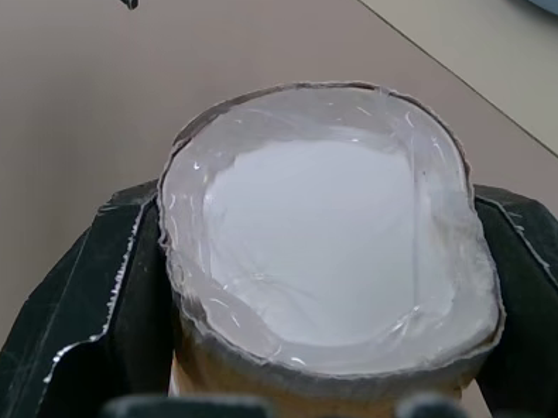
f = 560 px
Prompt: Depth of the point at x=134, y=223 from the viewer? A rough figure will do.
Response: 8 cm

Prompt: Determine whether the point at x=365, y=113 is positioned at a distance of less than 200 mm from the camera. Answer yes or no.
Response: Yes

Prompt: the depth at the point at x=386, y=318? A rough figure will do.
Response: 7 cm

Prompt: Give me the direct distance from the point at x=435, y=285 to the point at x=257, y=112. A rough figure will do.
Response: 4 cm

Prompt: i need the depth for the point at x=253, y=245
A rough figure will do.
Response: 8 cm

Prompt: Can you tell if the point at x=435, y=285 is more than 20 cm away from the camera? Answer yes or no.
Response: No

